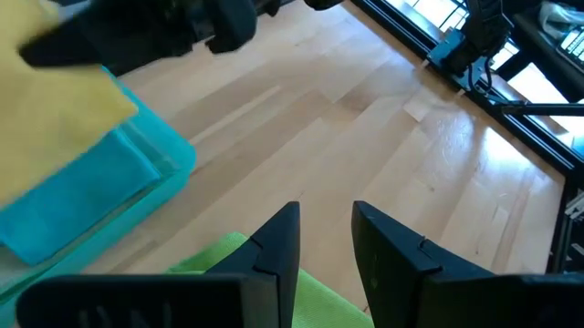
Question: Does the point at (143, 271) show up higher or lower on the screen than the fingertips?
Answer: Lower

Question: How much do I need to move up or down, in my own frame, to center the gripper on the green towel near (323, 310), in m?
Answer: 0.229 m down

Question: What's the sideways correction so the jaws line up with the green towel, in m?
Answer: 0.024 m right

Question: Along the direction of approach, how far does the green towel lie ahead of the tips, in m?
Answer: Around 0.178 m

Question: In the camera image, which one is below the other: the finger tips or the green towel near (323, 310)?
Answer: The green towel near (323, 310)

